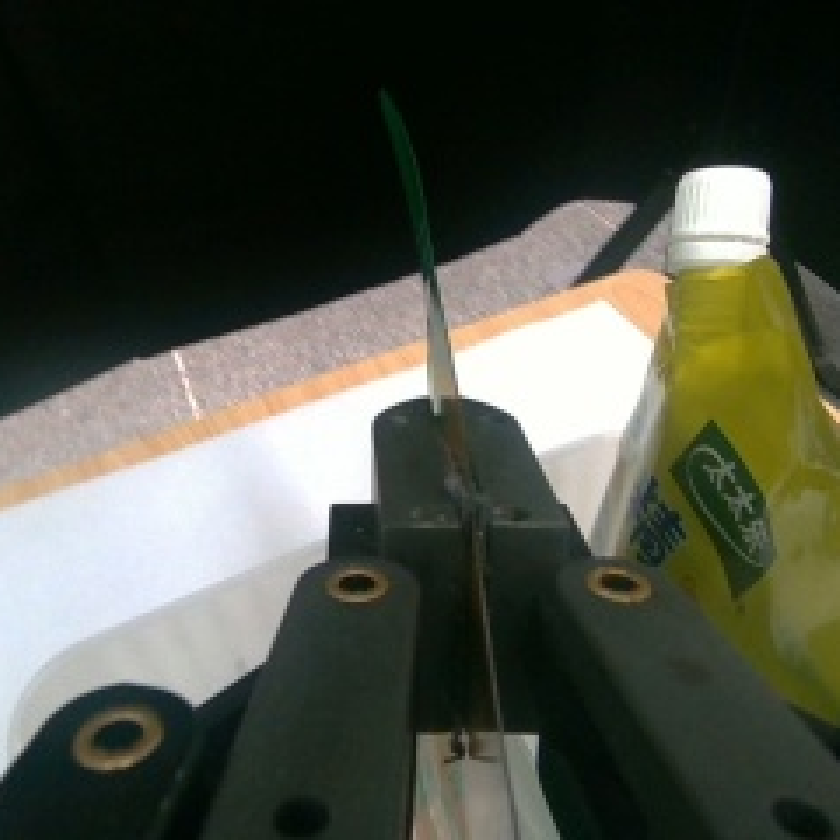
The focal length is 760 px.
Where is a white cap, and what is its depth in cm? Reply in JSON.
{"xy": [722, 201], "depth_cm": 15.5}
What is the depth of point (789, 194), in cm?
123.2
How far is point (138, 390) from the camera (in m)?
1.481
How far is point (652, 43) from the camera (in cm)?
126.3
